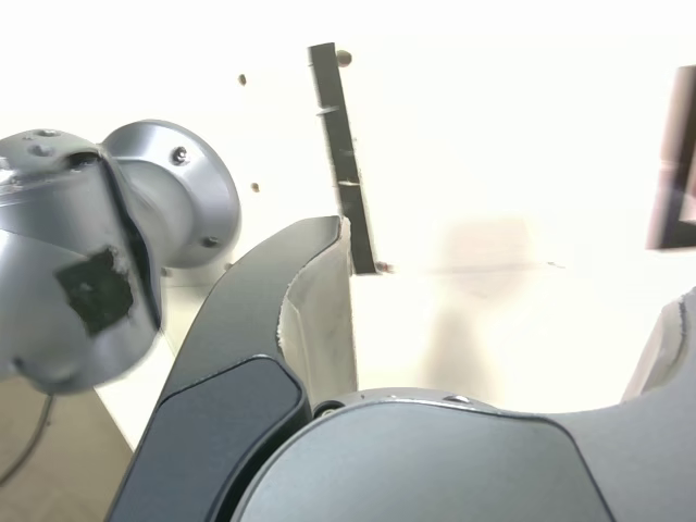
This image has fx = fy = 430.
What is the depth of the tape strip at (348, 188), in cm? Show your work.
Actual size ≈ 15.0 cm
Edges: (320, 45), (365, 274)
Apparent size = √((365 − 320)² + (274 − 45)²) = 233 px
Depth = focal length × actual size / apparent size = 430 × 15.0 / 233 = 27.7 cm
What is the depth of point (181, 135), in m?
0.267
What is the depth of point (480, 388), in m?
0.342
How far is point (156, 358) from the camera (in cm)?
38.7
